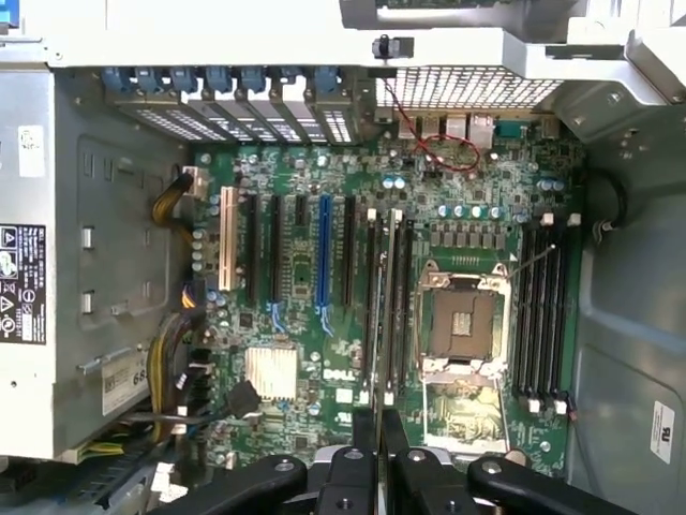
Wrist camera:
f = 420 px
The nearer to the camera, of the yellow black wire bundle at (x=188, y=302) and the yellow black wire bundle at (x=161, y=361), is the yellow black wire bundle at (x=161, y=361).
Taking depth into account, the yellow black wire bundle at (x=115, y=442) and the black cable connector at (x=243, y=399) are 9.9 centimeters apart.
